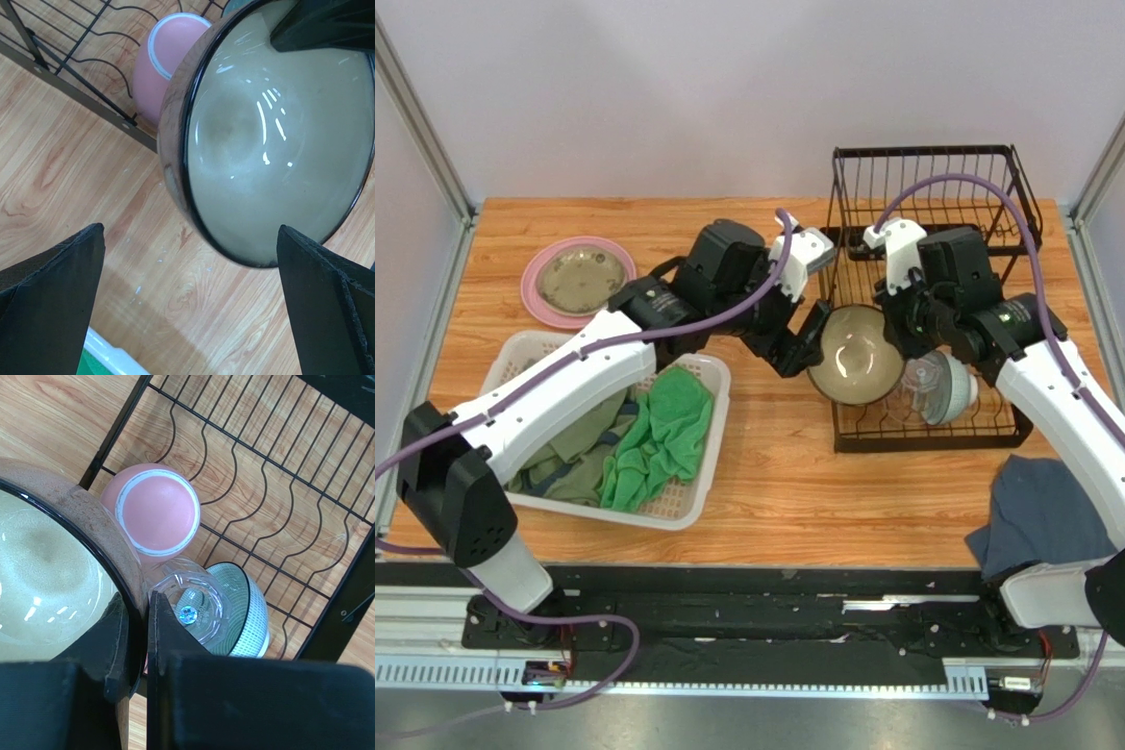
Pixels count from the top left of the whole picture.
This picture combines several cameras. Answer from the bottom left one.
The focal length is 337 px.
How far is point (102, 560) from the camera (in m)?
0.103
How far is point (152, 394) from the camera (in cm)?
33.8
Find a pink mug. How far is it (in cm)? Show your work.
Location: (157, 511)
Edge pixels: (128, 468), (184, 549)
Apparent size = sqrt((184 - 128)^2 + (549 - 468)^2) = 98 px
Real size: about 6.7 cm
Distance = focal length * real size / apparent size = 337 * 6.7 / 98 = 23.0 cm
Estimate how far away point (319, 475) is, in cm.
35.7
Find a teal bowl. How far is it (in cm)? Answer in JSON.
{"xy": [247, 609], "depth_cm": 25.6}
